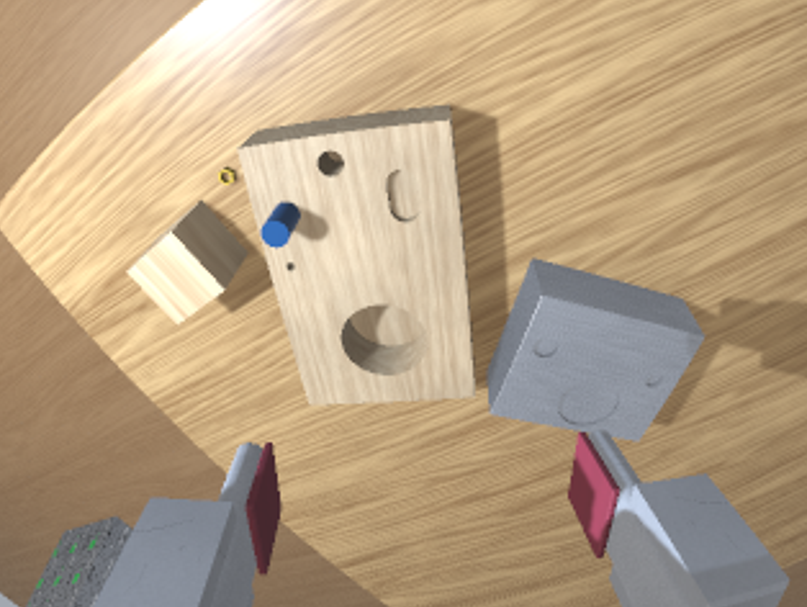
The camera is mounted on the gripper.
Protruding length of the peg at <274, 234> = 2.6 cm
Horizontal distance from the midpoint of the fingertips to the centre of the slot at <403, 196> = 2.0 cm
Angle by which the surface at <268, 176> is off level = 0°
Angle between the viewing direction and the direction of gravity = 33°
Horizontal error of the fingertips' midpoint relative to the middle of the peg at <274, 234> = 8.5 cm
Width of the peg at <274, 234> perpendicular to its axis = 1.5 cm
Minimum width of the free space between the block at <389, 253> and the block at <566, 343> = 1.1 cm
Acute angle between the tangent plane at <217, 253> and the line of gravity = 0°
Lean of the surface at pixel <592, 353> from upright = 90°
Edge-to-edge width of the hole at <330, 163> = 1.5 cm
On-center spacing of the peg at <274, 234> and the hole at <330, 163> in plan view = 4.0 cm
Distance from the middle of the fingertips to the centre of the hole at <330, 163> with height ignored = 5.8 cm
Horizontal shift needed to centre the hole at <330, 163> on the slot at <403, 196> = 4.2 cm
